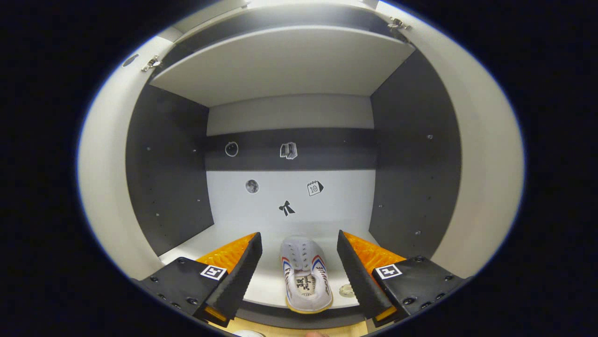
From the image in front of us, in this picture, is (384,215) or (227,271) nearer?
(227,271)

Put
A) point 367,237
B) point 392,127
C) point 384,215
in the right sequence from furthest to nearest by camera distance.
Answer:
1. point 367,237
2. point 384,215
3. point 392,127

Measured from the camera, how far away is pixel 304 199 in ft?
1.255

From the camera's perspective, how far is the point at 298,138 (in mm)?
369

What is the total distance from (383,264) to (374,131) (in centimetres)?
35.5

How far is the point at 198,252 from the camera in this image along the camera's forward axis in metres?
0.248

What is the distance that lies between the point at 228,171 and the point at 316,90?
34.2 centimetres

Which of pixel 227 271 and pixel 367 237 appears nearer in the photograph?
pixel 227 271

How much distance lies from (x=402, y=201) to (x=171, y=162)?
1.626 feet

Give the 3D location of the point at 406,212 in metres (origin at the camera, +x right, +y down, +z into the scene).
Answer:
(0.181, 0.077, 0.196)

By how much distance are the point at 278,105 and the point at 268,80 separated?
0.099m

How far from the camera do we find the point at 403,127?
0.661 ft

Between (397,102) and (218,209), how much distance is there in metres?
0.554

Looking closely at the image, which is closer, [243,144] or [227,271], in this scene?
[227,271]

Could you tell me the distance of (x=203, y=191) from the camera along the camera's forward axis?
15.07 inches

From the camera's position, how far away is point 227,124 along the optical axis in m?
0.379

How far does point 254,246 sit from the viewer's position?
0.124 metres

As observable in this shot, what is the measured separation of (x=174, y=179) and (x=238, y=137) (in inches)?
8.49

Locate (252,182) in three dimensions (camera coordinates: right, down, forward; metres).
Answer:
(-0.124, 0.032, 0.389)

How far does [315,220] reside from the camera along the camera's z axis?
0.385 m

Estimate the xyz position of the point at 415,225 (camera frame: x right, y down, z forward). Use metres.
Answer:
(0.178, 0.093, 0.163)

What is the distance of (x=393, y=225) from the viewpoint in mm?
238

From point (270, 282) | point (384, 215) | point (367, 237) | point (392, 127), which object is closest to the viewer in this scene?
point (270, 282)
